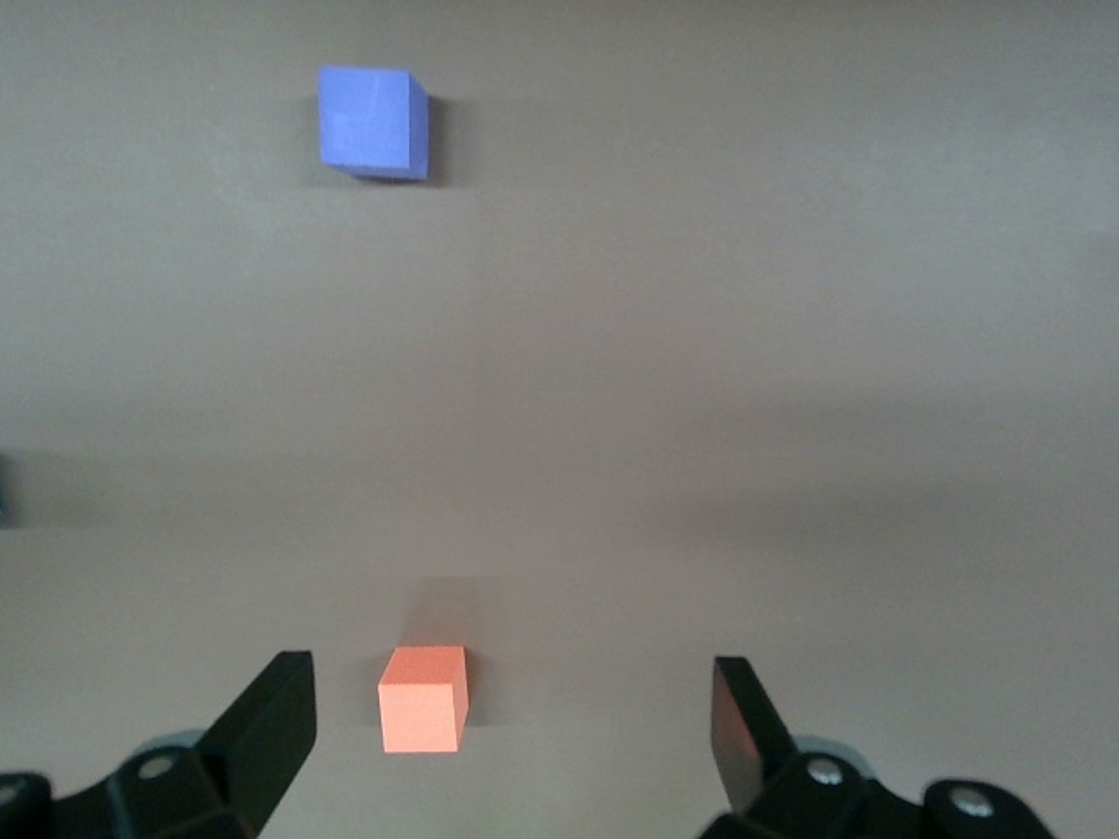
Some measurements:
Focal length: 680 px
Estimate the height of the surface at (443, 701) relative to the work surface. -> 54 mm.
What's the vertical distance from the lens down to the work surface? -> 536 mm.
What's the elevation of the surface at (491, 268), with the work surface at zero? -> 0 mm.
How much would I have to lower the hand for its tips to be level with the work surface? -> 389 mm.
